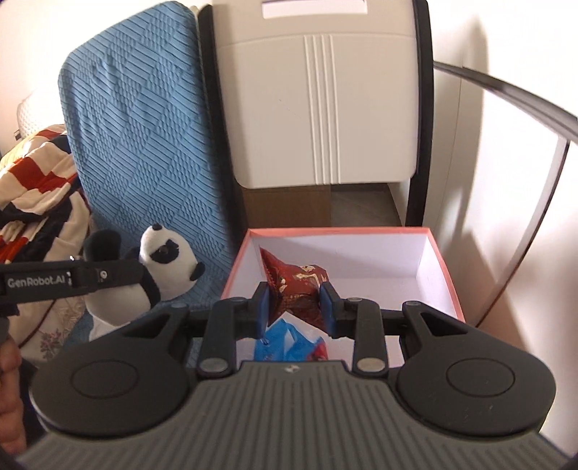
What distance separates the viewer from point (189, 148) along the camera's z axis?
1.342 ft

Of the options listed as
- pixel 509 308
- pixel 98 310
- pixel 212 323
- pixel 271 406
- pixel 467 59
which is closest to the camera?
pixel 271 406

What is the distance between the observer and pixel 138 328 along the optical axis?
0.07 m

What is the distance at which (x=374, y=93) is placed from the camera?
1.156 ft

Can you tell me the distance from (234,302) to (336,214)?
1.16m

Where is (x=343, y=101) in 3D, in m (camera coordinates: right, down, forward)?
(0.073, -0.177, 0.363)

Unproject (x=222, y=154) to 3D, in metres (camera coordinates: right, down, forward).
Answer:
(-0.112, -0.106, 0.408)

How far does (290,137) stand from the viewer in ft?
1.30

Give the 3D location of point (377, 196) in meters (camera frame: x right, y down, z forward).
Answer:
(0.438, -0.130, 1.341)

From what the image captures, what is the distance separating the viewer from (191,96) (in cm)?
36.0

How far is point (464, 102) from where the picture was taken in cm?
43.6

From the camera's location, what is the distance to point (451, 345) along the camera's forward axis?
0.06m

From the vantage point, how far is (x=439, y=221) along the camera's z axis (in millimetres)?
640

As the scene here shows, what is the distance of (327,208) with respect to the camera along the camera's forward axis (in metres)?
1.03

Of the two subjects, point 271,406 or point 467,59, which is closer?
point 271,406

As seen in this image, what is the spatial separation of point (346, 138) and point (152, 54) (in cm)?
34.9

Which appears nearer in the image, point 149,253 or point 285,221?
point 149,253

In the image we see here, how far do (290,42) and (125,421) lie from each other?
413mm

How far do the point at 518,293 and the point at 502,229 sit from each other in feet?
0.34

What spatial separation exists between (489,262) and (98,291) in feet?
1.68

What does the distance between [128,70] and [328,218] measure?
2.837 feet

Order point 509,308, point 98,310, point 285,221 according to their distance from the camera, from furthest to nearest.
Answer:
point 285,221 > point 509,308 > point 98,310

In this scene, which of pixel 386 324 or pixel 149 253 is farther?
pixel 149 253
